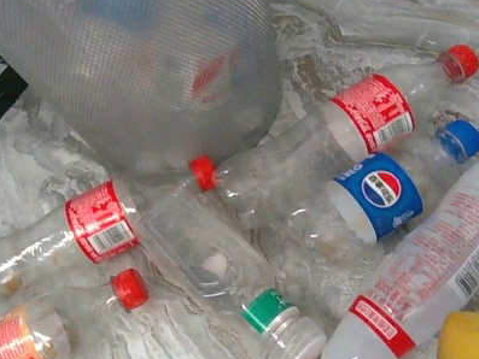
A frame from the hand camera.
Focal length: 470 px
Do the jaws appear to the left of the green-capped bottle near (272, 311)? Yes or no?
Yes
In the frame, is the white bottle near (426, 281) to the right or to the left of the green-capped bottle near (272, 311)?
Right
